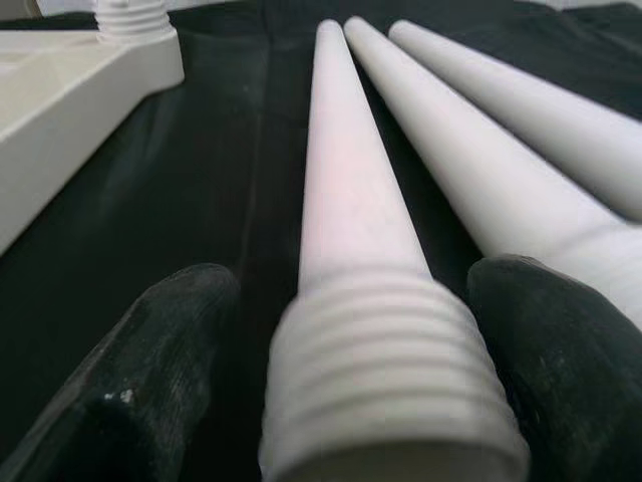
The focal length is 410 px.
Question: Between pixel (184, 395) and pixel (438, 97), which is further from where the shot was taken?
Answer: Pixel (438, 97).

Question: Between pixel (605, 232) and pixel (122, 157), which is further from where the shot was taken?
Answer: Pixel (122, 157).

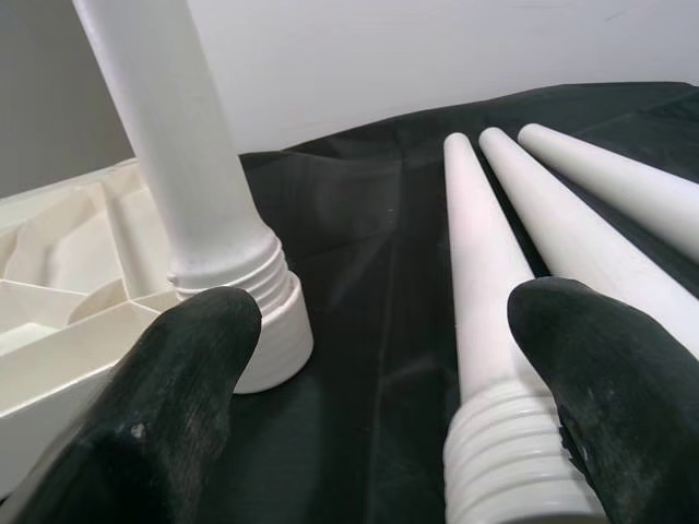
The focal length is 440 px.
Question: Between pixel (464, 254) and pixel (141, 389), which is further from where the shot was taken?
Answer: Pixel (464, 254).

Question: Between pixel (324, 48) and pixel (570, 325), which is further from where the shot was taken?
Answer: Pixel (324, 48).

